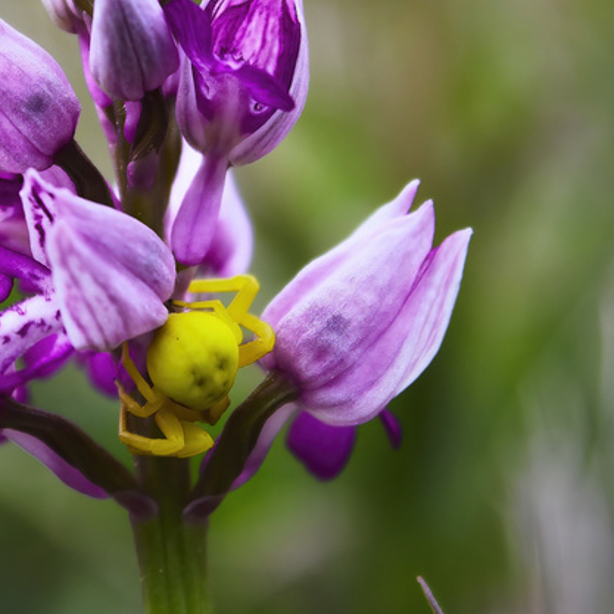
In camera coordinates, the yellow crab spider has a depth of 9.1 cm.
Measured point to point, the purple orchid flower at (162, 189) and the yellow crab spider at (193, 367) are 1.2 cm apart.
The spot at (274, 371) and the spot at (399, 243) are 0.9 cm apart.
The camera depth at the purple orchid flower at (162, 189) is 9.9 cm.
The depth of the spot at (399, 243) is 9.4 cm.
